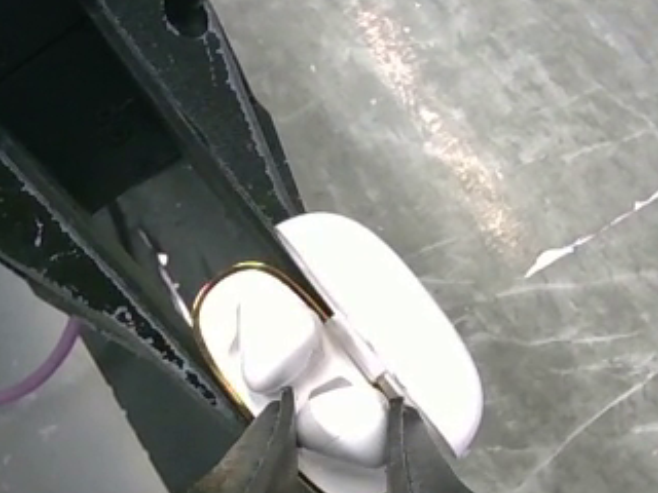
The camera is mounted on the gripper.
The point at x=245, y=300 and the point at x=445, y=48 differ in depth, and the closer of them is the point at x=245, y=300.
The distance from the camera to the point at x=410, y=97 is 44.8 cm.
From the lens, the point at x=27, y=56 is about 16.6 cm away.
